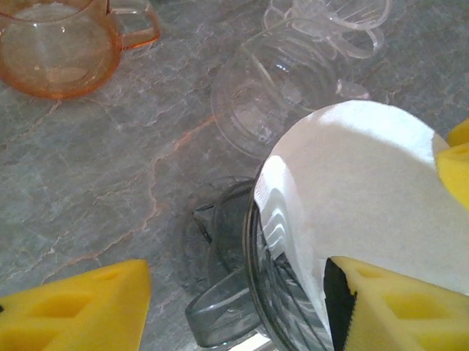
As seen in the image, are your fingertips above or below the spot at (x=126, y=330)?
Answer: Above
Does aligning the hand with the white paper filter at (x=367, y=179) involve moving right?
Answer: Yes
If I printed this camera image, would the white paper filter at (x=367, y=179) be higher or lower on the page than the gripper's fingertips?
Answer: Higher
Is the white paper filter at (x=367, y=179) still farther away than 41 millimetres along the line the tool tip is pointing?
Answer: Yes
